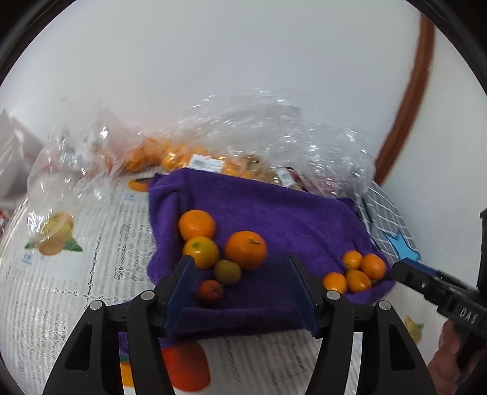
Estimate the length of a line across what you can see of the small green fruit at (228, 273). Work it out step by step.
Actual size ≈ 2.7 cm
Opposite edges: (216, 262), (237, 282)
Size in the image = √((237 − 216)² + (282 − 262)²) = 29 px
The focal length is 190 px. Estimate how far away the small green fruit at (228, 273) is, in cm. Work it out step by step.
Depth = focal length × actual size / size in the image = 190 × 2.7 / 29 = 17.7 cm
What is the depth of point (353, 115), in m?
0.43
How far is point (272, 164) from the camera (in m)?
0.35
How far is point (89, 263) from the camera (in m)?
0.13
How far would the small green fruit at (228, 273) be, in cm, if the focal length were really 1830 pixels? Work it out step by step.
Depth = focal length × actual size / size in the image = 1830 × 2.7 / 29 = 170.4 cm
